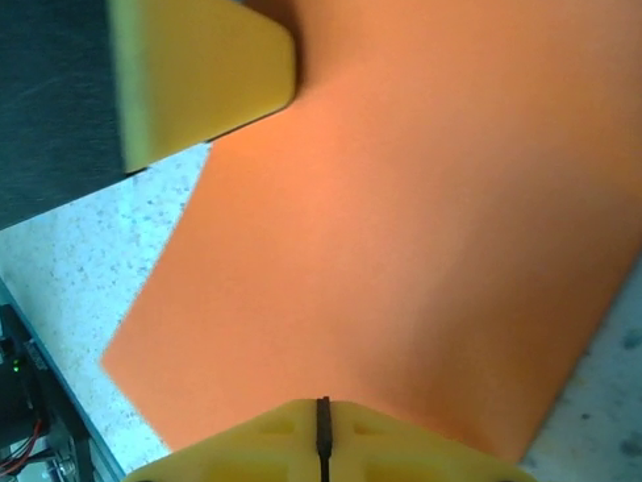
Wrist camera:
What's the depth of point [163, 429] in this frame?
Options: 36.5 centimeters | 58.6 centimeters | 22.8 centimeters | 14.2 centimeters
22.8 centimeters
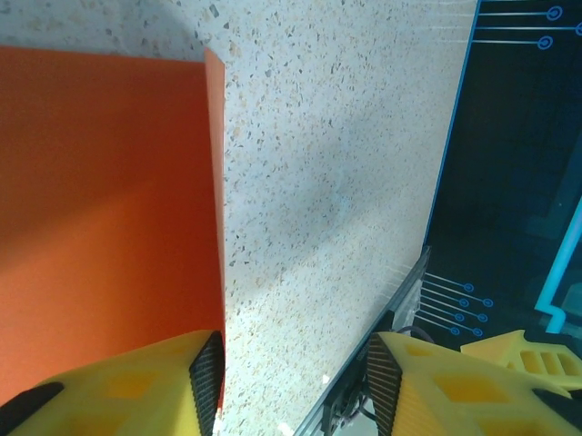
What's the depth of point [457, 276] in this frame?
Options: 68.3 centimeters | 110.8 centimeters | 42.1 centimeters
68.3 centimeters
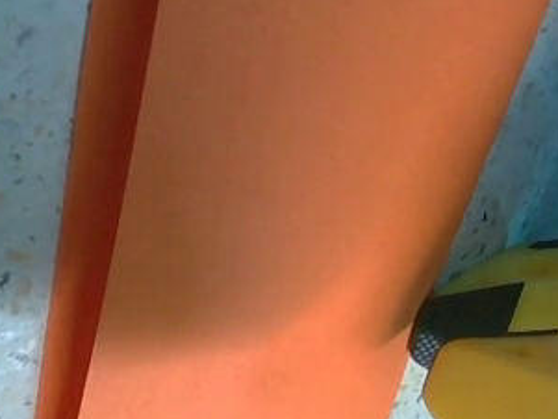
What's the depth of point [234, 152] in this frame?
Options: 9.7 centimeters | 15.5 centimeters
9.7 centimeters
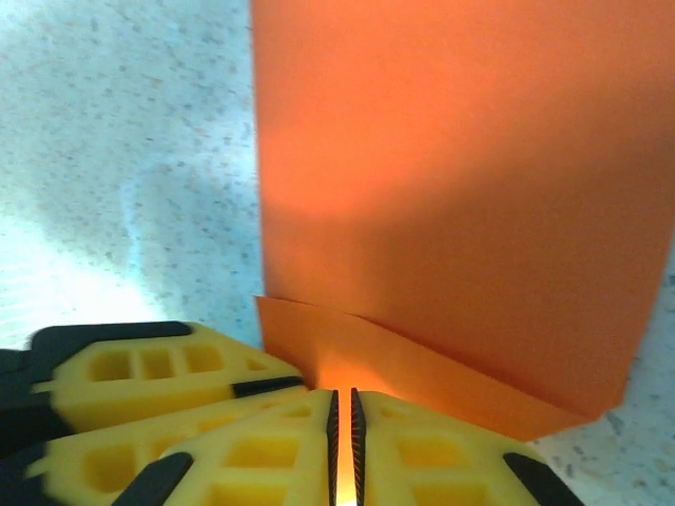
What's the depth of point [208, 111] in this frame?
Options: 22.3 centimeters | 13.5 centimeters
13.5 centimeters
